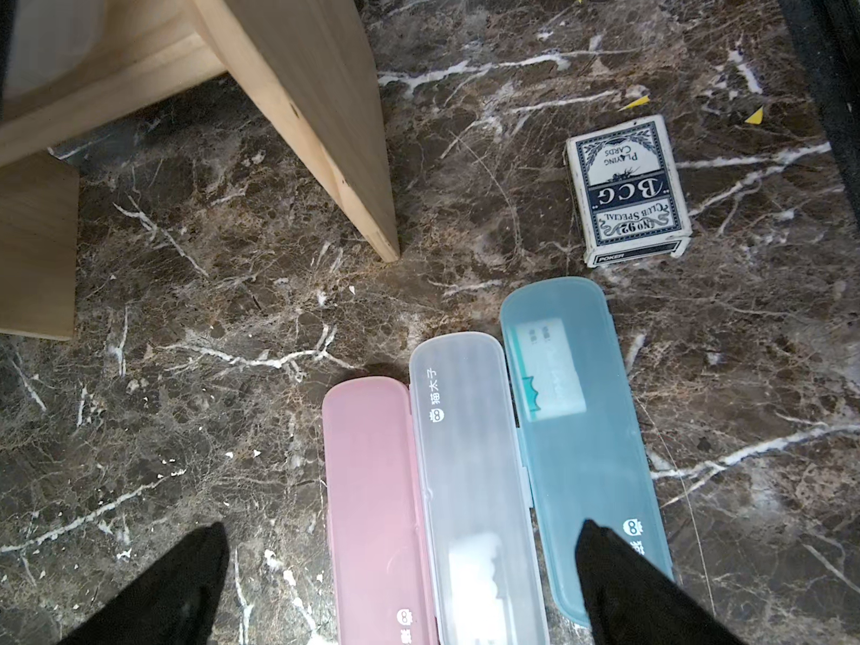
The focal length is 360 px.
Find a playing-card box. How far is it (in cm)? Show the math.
Position in the image: (623, 189)
Edges: (616, 125), (641, 256)
Size in the image = √((641 - 616)² + (256 - 125)²) = 133 px
True size ≈ 9.5 cm
Distance from the camera = focal length · true size / size in the image = 360 · 9.5 / 133 = 25.7 cm
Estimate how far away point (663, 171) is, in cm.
26.0
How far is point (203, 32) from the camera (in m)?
0.12
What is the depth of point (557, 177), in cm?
29.9
